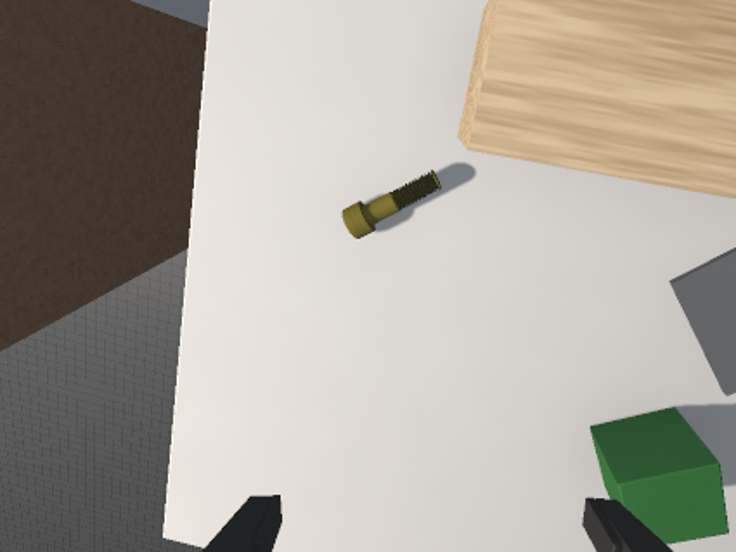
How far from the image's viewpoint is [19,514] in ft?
5.113

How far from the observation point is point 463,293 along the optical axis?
0.915ft

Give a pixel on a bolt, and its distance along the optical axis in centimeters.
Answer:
[387,205], 25.3 centimeters

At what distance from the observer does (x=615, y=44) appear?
0.149 m

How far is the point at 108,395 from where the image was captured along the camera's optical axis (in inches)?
52.80

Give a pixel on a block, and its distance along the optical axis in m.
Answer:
[709, 92], 0.149 m

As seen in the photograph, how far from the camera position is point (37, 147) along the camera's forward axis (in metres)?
0.560

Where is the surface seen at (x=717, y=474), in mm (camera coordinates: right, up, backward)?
(194, -111, -234)

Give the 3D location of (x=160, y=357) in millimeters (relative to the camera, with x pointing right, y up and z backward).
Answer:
(-548, -228, -1274)

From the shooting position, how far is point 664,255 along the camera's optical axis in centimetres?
25.4

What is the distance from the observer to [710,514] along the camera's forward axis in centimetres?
24.3

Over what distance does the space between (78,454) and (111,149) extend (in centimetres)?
115.7

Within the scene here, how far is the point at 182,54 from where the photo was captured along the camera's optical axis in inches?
31.52

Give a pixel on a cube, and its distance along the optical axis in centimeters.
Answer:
[662, 474], 24.0 centimeters
